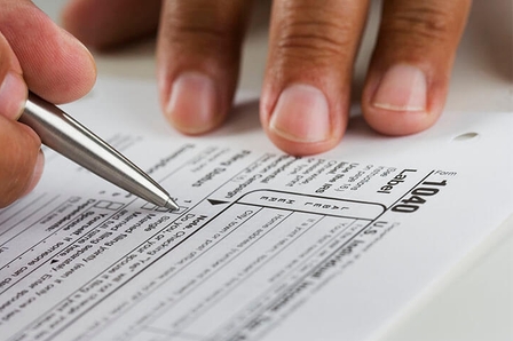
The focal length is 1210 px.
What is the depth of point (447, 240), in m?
0.23
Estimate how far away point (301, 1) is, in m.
0.29
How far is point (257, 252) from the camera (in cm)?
23.6
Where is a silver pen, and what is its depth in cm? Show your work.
Pixel: (91, 151)
Edges: (25, 106), (178, 208)
Apparent size = sqrt((178 - 25)^2 + (208 - 106)^2) = 184 px
True size: about 3.9 cm
Distance = focal length * true size / apparent size = 1210 * 3.9 / 184 = 25.6 cm
